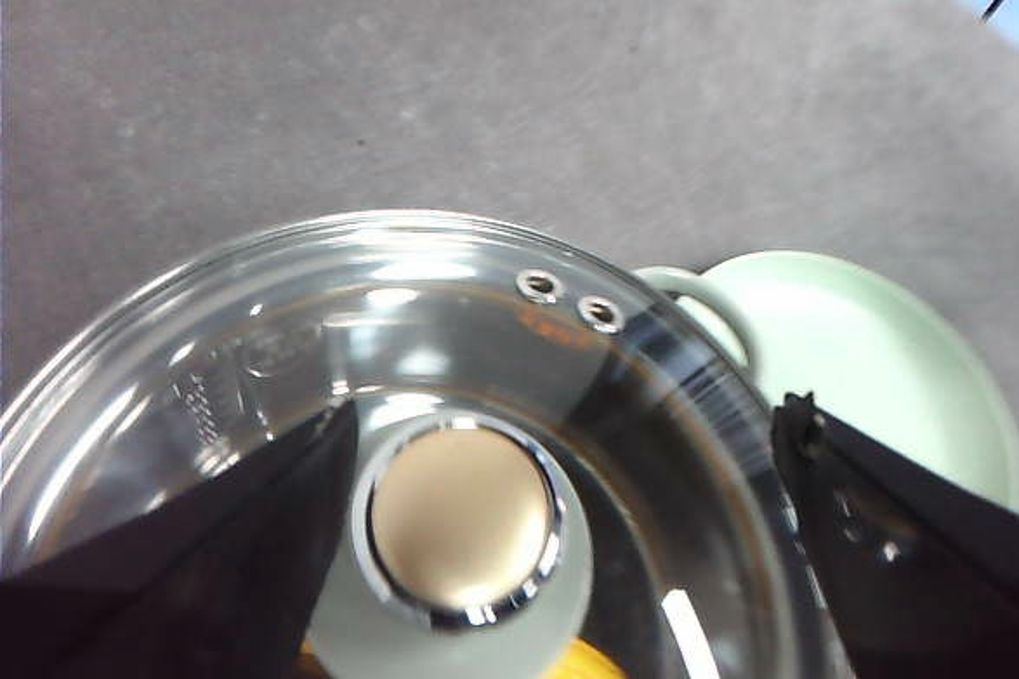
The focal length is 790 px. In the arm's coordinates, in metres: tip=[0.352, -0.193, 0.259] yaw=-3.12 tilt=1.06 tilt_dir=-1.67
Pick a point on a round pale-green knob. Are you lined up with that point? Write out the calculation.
Round pale-green knob: at (460, 520)
Spot straight below the gripper: (519, 534)
Gap right in the image ≈ -0.013 m
Gap up in the image ≈ 0.002 m
Image right, in the arm's axes = (cos(yaw), sin(yaw)) = (cos(-3.12), sin(-3.12)) = (-1.000, -0.022)
Image up, in the arm's axes = (-sin(yaw), cos(yaw)) = (0.022, -1.000)
Move = gap right * image right + gap up * image up = -0.013 * (-1.000, -0.022) + 0.002 * (0.022, -1.000) = (0.013, -0.002) m
Goal = tip + move = (0.352, -0.193) + (0.013, -0.002) = (0.365, -0.195) m
Distance to move = sqrt(0.013^2 + (-0.002)^2) = 0.013 m
Lined up (within 0.02 m)? 0.013 < 0.02, so yes
